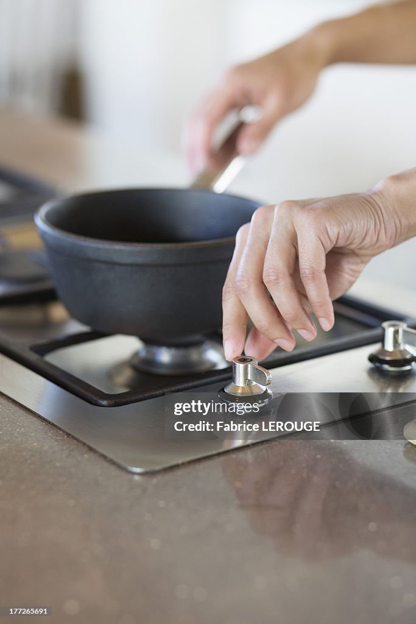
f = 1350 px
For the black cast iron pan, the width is 158 millimetres.
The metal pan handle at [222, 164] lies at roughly 1375 millimetres from the camera.
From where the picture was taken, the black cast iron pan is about 952 millimetres away.
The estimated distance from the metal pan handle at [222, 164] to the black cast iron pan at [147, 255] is 441 millimetres.
